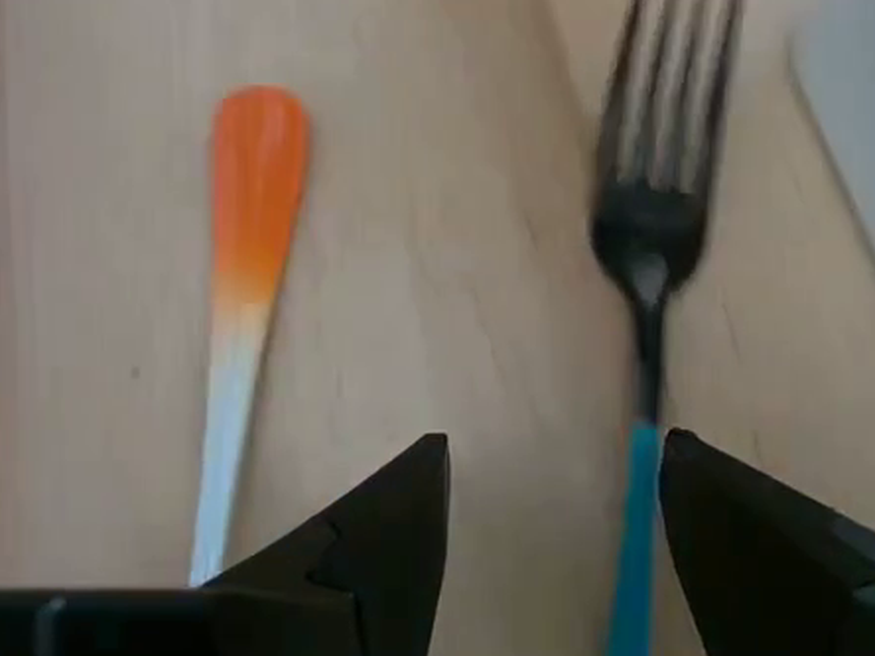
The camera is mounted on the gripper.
am I lined up on the blue handle at (635, 550) to within 0.049 metres
(Y/N)
Y.
What distance is the blue handle at (635, 550) from the camera at? Answer in meters.
The blue handle at (635, 550) sits about 0.120 metres away.
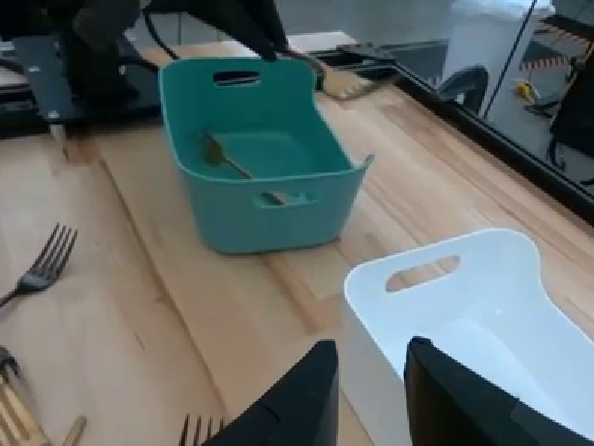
What distance is the dark fork at (24, 284) from the camera at? Answer in meters.
The dark fork at (24, 284) sits about 0.333 metres away.
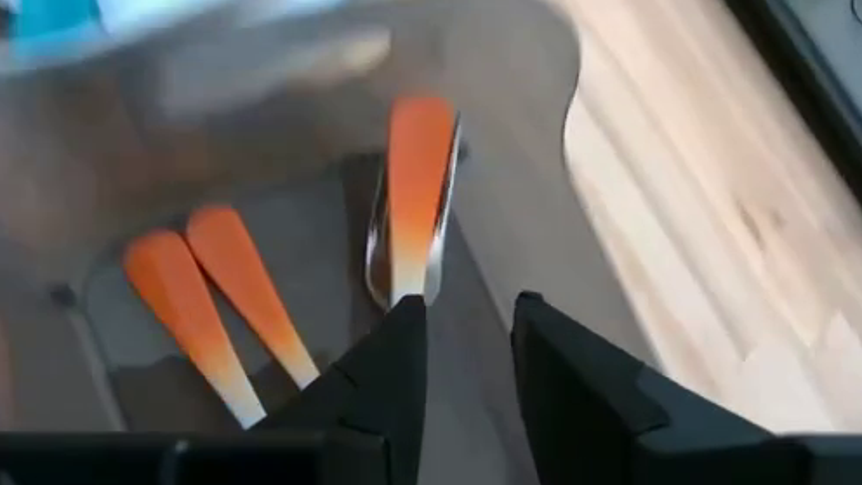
What distance is the grey bin at (555, 51) from the camera at? Answer in meters.
The grey bin at (555, 51) sits about 0.252 metres away.
